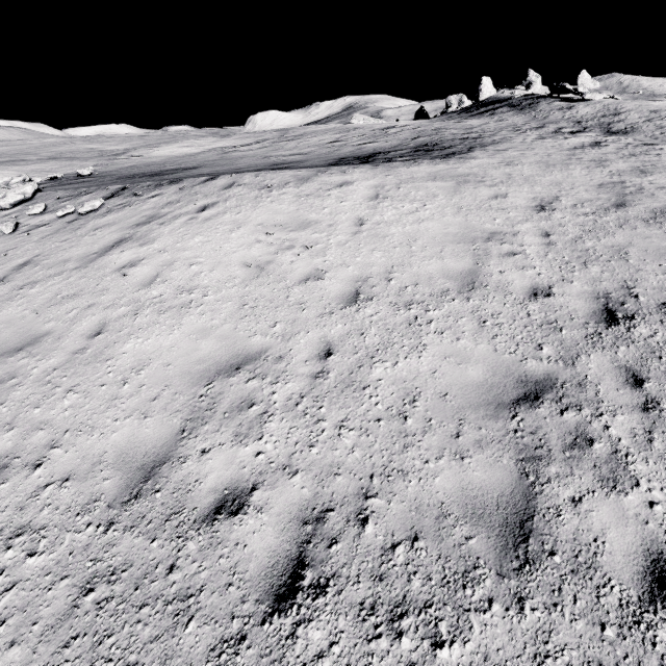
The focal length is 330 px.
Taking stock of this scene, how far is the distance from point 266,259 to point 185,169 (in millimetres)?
11727

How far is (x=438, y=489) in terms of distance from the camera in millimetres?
3557

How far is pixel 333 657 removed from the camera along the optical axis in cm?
269

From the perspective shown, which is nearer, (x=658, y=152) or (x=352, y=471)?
(x=352, y=471)

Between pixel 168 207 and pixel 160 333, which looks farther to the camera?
pixel 168 207

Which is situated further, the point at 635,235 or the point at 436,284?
the point at 635,235

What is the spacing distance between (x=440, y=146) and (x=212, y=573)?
1791 cm

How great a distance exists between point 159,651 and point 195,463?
5.50ft

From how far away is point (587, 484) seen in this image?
3.45 metres

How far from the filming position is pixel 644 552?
2.99 meters

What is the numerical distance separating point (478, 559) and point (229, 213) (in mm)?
8346

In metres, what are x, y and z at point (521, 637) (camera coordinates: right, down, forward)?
(1.51, 2.43, 2.65)

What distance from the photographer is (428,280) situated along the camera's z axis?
6246mm

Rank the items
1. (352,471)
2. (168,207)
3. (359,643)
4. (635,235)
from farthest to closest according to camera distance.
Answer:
(168,207) → (635,235) → (352,471) → (359,643)

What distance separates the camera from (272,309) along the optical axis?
5.94 metres

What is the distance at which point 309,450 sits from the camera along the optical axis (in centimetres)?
407

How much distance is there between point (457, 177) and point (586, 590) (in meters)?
10.1

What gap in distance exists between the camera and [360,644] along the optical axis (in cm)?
273

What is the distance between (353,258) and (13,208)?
39.5ft

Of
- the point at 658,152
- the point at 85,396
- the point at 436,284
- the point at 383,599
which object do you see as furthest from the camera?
the point at 658,152

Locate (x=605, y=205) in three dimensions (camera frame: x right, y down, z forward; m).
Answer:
(6.89, -3.23, 8.43)

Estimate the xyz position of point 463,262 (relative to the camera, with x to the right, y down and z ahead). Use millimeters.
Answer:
(2584, -1390, 6590)

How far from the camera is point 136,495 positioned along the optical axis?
3.85m
